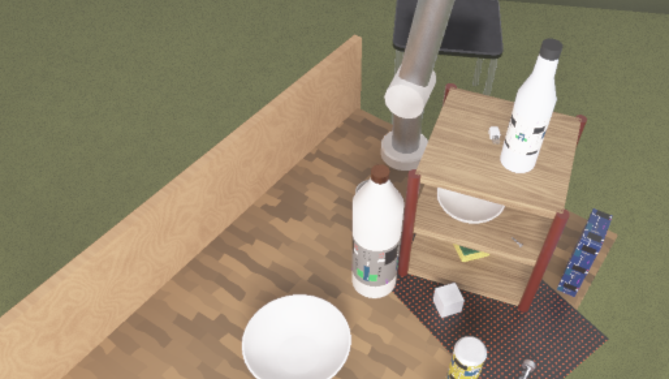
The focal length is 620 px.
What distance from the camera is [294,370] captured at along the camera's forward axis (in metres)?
1.09

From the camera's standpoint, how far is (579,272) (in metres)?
1.13

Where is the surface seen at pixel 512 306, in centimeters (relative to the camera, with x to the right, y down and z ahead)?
(34.8, 22.9, 117.4)

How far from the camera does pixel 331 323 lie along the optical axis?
1.13m

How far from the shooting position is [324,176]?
1.42m

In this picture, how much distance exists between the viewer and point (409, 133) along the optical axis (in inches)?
53.86

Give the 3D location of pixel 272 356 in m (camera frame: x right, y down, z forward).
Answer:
(-0.112, 0.301, 1.112)

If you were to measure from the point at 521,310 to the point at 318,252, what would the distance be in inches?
16.74

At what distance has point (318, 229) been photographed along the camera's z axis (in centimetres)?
131.4

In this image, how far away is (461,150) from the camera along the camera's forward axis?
106.0 centimetres

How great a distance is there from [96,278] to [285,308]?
32.3cm

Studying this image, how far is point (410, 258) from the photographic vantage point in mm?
1236

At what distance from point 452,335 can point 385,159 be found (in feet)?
1.52

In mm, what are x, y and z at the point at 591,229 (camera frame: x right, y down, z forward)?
(468, 72, 1087)

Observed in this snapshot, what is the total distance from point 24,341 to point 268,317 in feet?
1.27

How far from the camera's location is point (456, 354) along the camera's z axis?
38.10 inches
